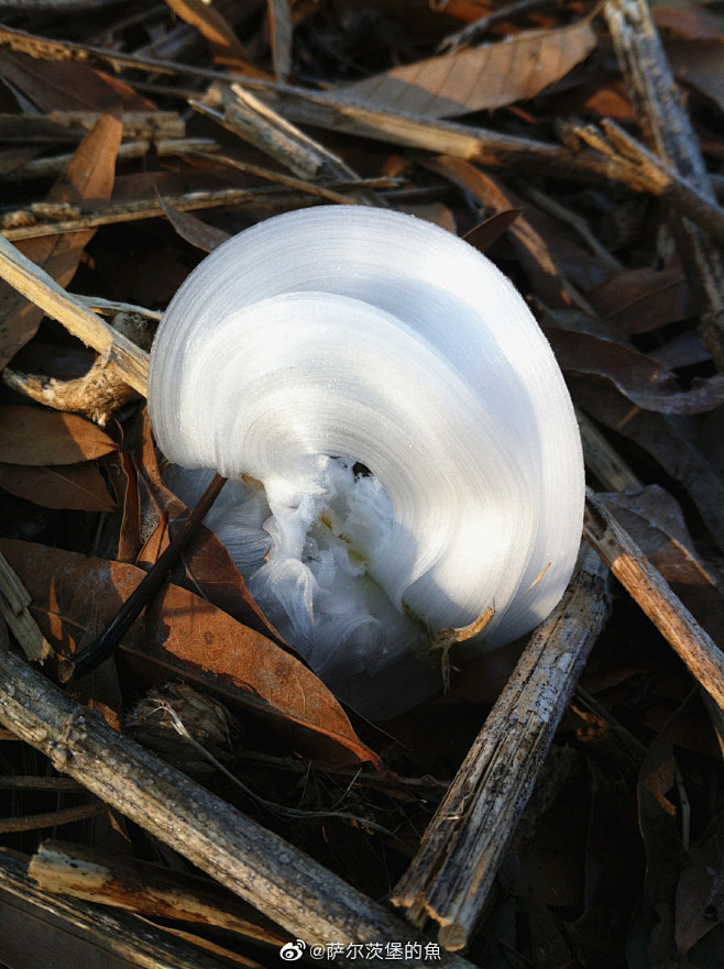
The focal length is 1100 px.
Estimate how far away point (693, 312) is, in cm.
26.9
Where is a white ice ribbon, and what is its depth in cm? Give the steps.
Position in the image: (391, 408)
Endpoints: (263, 223), (487, 646)
Apparent size = sqrt((487 - 263)^2 + (646 - 223)^2) = 479 px
Real size ≈ 8.9 cm
Depth = focal length * real size / apparent size = 1100 * 8.9 / 479 = 20.4 cm
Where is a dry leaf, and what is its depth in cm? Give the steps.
Position in the image: (479, 74)
Endpoints: (347, 96), (593, 47)
Apparent size = sqrt((593 - 347)^2 + (96 - 47)^2) = 251 px
Real size ≈ 6.6 cm
Depth = focal length * real size / apparent size = 1100 * 6.6 / 251 = 28.9 cm
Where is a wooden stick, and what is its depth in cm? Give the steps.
Position in the image: (504, 766)
Endpoints: (421, 924), (596, 558)
Apparent size = sqrt((596 - 421)^2 + (924 - 558)^2) = 406 px
Real size ≈ 6.9 cm
Depth = focal length * real size / apparent size = 1100 * 6.9 / 406 = 18.7 cm
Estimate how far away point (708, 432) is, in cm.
25.4
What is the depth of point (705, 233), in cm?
27.0
